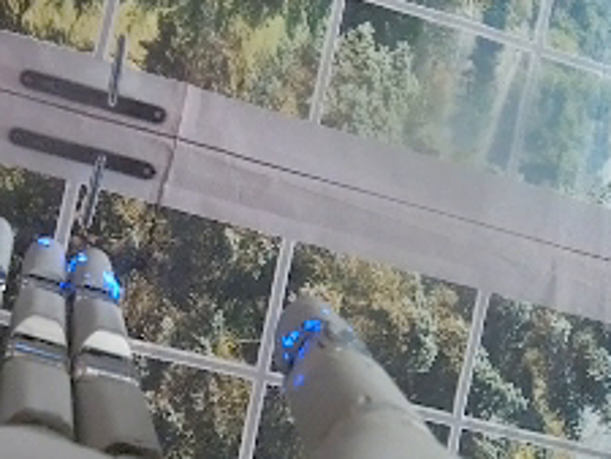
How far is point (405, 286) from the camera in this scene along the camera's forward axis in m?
0.60

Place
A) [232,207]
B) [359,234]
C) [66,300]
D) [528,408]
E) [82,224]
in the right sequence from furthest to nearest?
[528,408] → [359,234] → [232,207] → [82,224] → [66,300]

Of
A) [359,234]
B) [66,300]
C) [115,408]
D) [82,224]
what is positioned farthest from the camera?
[359,234]

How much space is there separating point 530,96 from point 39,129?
451 mm

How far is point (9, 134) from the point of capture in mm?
459

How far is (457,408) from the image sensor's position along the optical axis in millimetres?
612

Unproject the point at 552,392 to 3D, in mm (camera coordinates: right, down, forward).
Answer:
(220, 146, 651)

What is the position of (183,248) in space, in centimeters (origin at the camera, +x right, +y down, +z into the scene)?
(-10.6, 1.5, 51.4)

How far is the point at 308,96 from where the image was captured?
56.9cm

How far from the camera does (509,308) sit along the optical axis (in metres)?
0.64

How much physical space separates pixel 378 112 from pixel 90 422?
1.681 feet

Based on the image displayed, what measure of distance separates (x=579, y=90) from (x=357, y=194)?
9.31 inches

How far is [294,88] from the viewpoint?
564mm

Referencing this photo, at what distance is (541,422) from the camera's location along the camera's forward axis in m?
0.65

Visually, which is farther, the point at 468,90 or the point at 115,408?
the point at 468,90

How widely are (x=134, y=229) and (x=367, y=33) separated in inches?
10.48

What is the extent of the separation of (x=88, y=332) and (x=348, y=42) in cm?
49.3

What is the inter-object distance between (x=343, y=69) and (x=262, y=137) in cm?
9.5

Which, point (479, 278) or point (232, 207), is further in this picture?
point (479, 278)

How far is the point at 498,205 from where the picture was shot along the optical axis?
63.5 centimetres

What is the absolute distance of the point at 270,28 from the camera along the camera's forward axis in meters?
0.56

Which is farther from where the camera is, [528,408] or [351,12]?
[528,408]

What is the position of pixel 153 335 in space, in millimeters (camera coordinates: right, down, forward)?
(-129, 83, 498)
